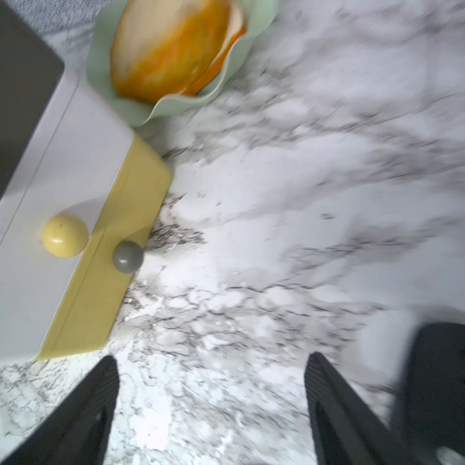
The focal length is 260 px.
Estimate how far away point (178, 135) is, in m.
0.301
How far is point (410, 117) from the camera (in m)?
0.211
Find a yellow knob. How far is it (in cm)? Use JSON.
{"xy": [64, 231], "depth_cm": 16.7}
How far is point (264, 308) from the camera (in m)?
0.214
